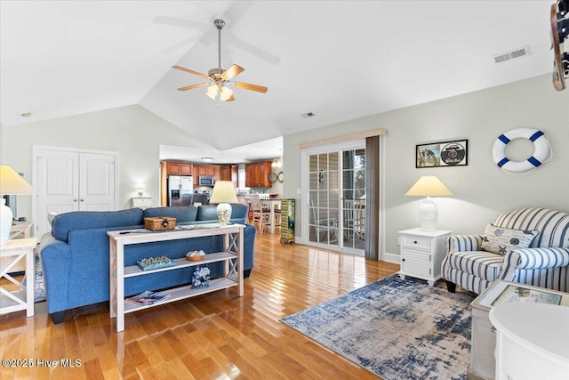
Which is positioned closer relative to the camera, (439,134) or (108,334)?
(108,334)

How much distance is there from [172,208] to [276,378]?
196 cm

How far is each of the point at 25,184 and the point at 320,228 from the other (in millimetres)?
4337

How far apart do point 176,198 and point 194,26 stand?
683cm

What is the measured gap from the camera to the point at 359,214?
4.90 meters

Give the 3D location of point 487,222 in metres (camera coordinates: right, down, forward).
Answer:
(2.49, 0.40, 3.44)

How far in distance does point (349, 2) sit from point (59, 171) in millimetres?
6010

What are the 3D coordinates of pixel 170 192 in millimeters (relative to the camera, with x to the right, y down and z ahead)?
(-3723, 87, 9156)

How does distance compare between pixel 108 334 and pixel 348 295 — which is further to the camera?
pixel 348 295

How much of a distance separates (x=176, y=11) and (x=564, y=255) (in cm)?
425

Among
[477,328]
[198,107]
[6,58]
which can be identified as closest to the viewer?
[477,328]

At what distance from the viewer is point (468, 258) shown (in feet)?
9.01

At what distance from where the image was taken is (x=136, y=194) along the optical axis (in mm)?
6461

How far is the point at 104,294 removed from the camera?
2.54 m

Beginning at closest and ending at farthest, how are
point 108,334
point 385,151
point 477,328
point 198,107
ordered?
point 477,328
point 108,334
point 385,151
point 198,107

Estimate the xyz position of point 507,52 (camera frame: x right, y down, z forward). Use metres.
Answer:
(2.29, -1.41, 2.88)

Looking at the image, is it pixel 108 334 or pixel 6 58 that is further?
pixel 6 58

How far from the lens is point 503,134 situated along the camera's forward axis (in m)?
3.25

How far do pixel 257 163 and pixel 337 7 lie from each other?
24.0ft

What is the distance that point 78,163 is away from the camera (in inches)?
227

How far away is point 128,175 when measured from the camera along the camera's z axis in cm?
640

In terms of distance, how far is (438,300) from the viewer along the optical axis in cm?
283

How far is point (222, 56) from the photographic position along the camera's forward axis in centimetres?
407
